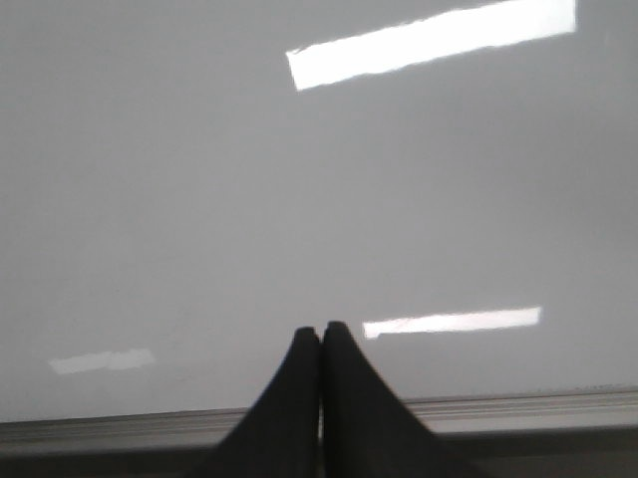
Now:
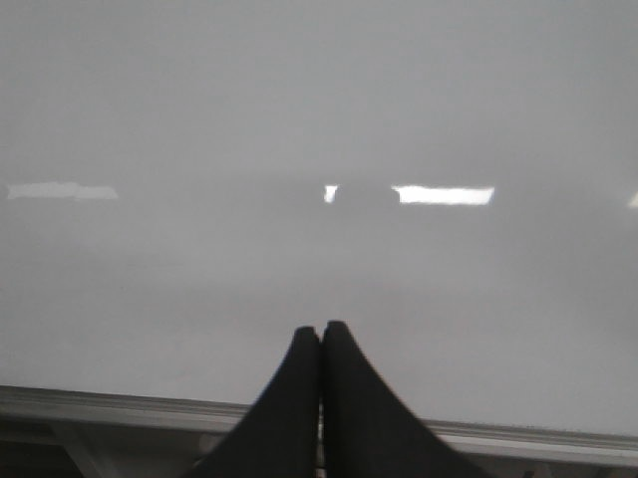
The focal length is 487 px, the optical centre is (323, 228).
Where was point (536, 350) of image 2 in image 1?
[575, 287]
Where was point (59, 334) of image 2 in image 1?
[49, 353]
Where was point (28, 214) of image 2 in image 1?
[27, 231]
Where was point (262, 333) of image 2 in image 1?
[264, 317]
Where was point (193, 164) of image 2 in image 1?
[185, 155]
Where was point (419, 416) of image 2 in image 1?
[455, 392]
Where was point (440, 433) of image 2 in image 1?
[484, 409]
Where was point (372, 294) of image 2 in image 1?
[377, 254]
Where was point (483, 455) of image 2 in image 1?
[545, 430]
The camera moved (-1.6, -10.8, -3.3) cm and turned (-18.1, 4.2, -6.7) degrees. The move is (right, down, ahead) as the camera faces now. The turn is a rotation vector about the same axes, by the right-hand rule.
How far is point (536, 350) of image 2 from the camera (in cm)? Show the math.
Match in image 1: (575, 287)
Lens distortion: small
Without the rotation = (575, 287) rotated by (18.1, -4.2, 6.7) degrees = (532, 159)
Disparity in y = 159 - 350 = -191 px
Pixels from centre = 159 - 228 = -69 px
Depth = (focal length * move down - pixels from centre * move ahead) / disparity = (487 * (-10.8) - (-69) * (-3.3)) / (-191) = (-5259.6 - 227.7) / (-191) = -5487.3 / (-191) = 28.7 cm
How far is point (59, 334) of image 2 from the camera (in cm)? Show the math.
Match in image 1: (49, 353)
Lens distortion: small
Without the rotation = (49, 353) rotated by (18.1, -4.2, 6.7) degrees = (2, 163)
Disparity in y = 163 - 334 = -171 px
Pixels from centre = 163 - 228 = -65 px
Depth = (focal length * move down - pixels from centre * move ahead) / disparity = (487 * (-10.8) - (-65) * (-3.3)) / (-171) = (-5259.6 - 214.5) / (-171) = -5474.1 / (-171) = 32.0 cm
